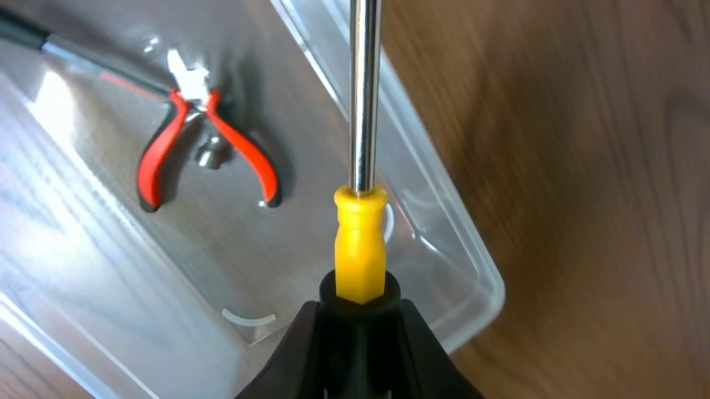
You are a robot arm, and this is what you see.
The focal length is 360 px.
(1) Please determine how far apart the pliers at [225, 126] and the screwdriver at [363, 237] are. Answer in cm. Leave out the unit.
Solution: 16.4
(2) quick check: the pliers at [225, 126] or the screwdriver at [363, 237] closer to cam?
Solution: screwdriver
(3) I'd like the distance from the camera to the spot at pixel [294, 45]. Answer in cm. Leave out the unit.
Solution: 23.1
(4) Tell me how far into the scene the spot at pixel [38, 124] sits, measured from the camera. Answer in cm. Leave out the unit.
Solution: 21.6
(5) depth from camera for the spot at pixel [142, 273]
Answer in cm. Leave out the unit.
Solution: 24.8
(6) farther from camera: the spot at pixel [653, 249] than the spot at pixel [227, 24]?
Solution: Yes.
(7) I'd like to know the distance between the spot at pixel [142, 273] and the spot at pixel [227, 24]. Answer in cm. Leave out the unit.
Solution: 17.6
